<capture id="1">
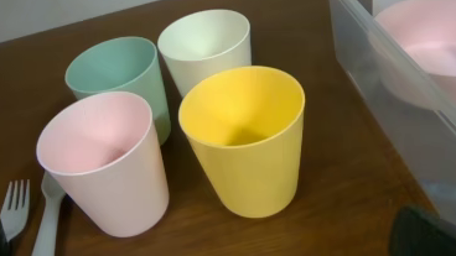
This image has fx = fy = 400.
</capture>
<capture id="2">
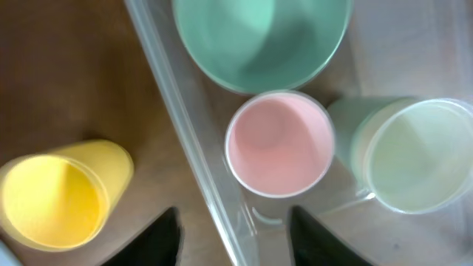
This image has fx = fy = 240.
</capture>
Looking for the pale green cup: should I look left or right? Right
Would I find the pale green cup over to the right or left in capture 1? Left
